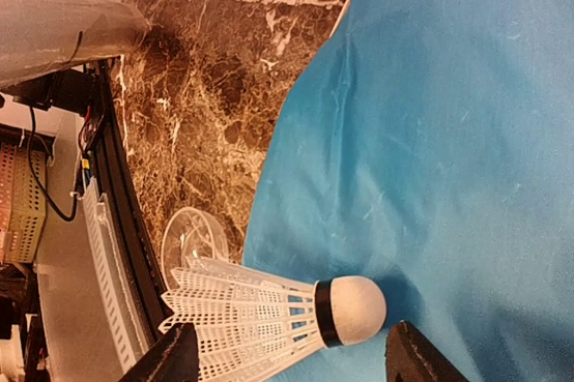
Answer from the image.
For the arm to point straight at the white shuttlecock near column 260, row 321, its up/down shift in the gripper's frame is 0.021 m down.
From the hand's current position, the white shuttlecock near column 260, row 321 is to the left.
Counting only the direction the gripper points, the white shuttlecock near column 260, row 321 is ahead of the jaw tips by 0.024 m.
